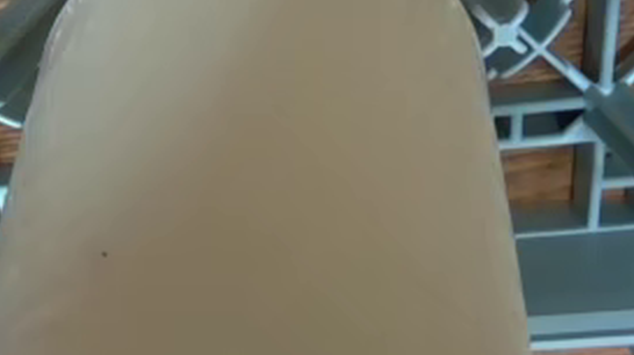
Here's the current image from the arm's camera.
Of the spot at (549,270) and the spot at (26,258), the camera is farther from the spot at (549,270).
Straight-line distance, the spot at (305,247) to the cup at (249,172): 0.4 inches.
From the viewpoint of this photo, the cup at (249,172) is 2.8 inches away.
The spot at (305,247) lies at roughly 2.7 inches from the camera.
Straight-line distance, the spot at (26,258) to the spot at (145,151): 0.6 inches.
